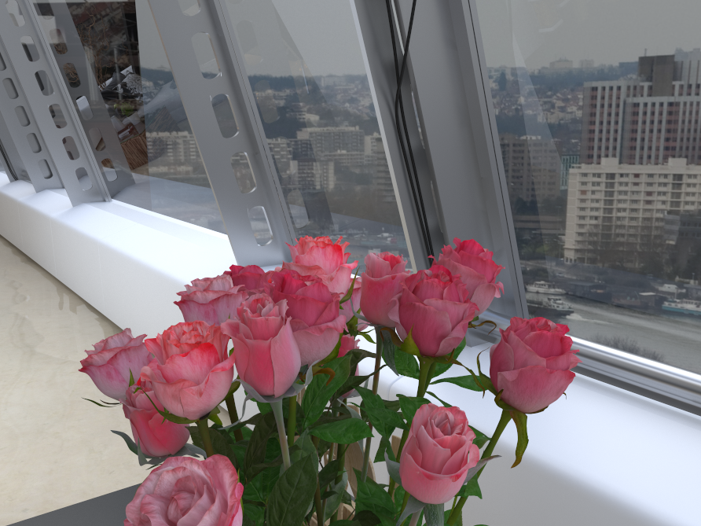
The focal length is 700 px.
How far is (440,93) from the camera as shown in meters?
2.16

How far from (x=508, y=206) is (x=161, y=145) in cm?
314

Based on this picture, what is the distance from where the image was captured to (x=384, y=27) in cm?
210

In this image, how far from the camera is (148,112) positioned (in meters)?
4.72

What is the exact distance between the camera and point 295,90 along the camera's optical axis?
10.2 feet

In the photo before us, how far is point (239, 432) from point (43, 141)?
7935mm

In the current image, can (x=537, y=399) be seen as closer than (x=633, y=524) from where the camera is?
Yes

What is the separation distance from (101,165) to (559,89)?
5185 mm

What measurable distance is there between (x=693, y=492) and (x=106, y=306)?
4.46 meters

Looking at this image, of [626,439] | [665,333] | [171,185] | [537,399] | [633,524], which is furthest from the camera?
[171,185]

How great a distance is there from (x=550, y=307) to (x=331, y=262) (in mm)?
1960

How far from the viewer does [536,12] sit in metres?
1.91

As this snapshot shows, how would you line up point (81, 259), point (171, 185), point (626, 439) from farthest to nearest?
point (81, 259) → point (171, 185) → point (626, 439)

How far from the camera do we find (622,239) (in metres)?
1.98

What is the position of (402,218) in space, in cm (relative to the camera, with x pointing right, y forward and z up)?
(17, 228, 14)

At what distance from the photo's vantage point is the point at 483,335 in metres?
2.46

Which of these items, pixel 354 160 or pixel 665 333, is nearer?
pixel 665 333

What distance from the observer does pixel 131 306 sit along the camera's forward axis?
4686 millimetres

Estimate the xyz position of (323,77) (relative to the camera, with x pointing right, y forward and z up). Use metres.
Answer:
(-0.11, 2.87, 0.76)

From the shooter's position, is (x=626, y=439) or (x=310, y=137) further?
(x=310, y=137)

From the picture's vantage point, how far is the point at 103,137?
5.87 m

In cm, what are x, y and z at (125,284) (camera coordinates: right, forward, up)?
(-152, 473, -14)

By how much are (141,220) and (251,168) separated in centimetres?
213
